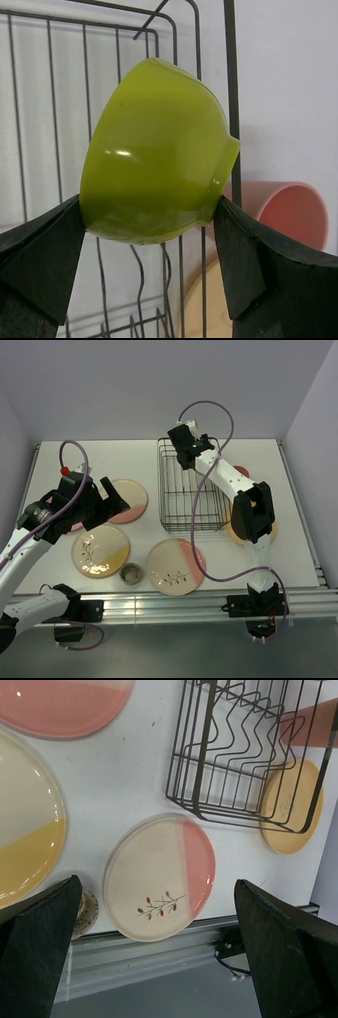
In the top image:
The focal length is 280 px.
Could you figure out which of the salmon-pink tumbler located at [284, 211] and the lime-green bowl located at [153, 141] is farther away?
(A) the lime-green bowl
(B) the salmon-pink tumbler
=> (B)
Could you work out the distance between the dish rack located at [232, 77] and the salmon-pink tumbler located at [284, 211]?
(A) 0.047 m
(B) 0.135 m
(C) 0.229 m
(D) 0.080 m
=> (B)
What's the distance to pixel [41, 201] from the camera position?
(A) 0.252 m
(B) 0.545 m
=> (A)
Length of the straight line joining the lime-green bowl located at [153, 141] and pixel [156, 147]?
=> 0.003 m
Okay, the dish rack located at [232, 77] versus pixel [283, 168]: which one's closer to the camera?
(A) the dish rack located at [232, 77]
(B) pixel [283, 168]
=> (A)
